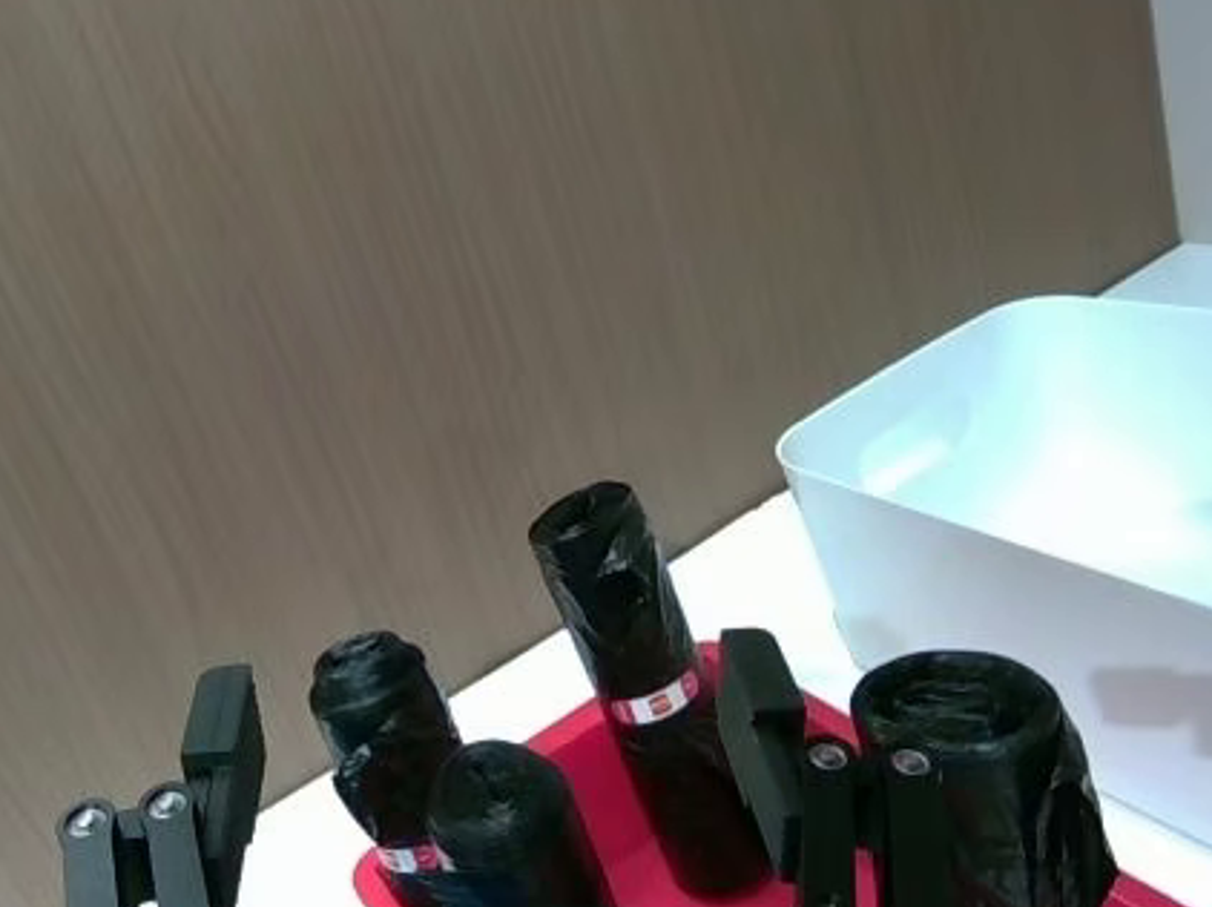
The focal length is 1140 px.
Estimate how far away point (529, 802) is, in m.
0.283
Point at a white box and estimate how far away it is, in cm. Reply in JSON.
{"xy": [1015, 495], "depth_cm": 58.4}
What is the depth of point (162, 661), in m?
0.540
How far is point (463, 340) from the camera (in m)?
0.593
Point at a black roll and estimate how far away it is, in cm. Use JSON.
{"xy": [593, 538], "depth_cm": 39.8}
